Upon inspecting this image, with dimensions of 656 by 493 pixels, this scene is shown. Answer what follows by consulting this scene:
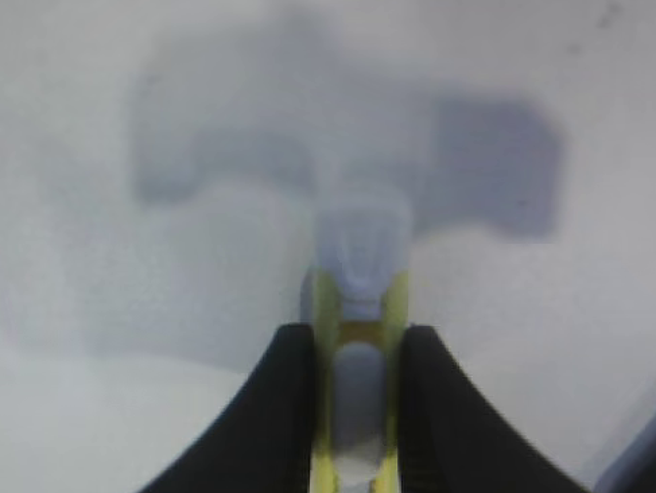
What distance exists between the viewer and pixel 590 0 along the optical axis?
0.341ft

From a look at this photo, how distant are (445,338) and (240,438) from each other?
5.8 cm

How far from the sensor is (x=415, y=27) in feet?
0.346

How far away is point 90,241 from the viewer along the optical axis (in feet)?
0.398

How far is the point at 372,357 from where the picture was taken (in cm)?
10.8

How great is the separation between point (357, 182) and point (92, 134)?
1.81 inches

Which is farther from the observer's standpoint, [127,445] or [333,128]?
[127,445]

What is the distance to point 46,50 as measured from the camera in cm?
10.7

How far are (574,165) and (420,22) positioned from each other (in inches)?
1.48

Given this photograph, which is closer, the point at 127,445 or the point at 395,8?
the point at 395,8

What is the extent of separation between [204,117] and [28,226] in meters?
0.038

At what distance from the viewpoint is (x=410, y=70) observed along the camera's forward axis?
0.356 feet

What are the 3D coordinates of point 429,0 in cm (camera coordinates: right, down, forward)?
(1.6, -3.9, 10.4)

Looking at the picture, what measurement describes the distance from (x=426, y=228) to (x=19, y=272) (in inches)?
2.94

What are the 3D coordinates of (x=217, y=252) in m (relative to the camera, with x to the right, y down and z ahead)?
(-0.020, 0.001, 0.122)

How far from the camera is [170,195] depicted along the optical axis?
0.118 meters

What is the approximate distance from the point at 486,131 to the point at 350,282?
3.5cm

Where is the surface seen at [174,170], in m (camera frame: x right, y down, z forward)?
(-0.027, -0.013, 0.116)

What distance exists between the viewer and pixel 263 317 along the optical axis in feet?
0.420

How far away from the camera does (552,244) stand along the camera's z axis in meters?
0.122
